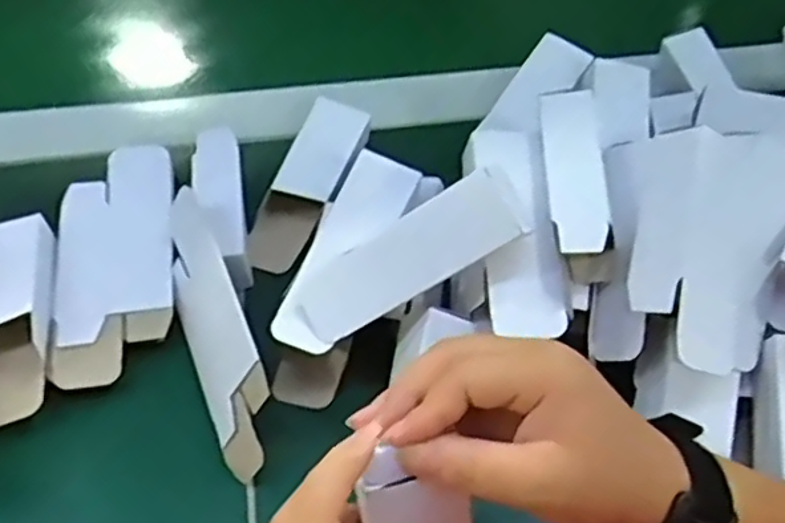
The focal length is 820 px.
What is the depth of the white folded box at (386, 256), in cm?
46.2
